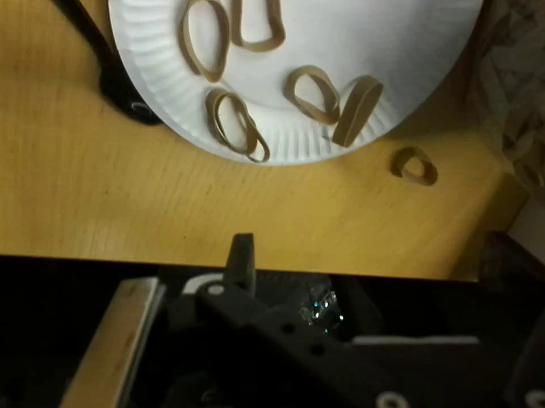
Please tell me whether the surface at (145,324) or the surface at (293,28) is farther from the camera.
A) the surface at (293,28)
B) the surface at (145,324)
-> A)
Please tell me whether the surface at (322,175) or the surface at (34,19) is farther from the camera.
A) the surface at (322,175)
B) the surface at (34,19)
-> A)
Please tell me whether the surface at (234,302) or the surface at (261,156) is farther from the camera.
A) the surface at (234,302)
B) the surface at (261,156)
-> B)
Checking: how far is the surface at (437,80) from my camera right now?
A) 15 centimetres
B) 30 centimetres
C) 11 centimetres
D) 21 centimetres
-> B)
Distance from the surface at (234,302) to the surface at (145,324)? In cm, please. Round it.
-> 2 centimetres
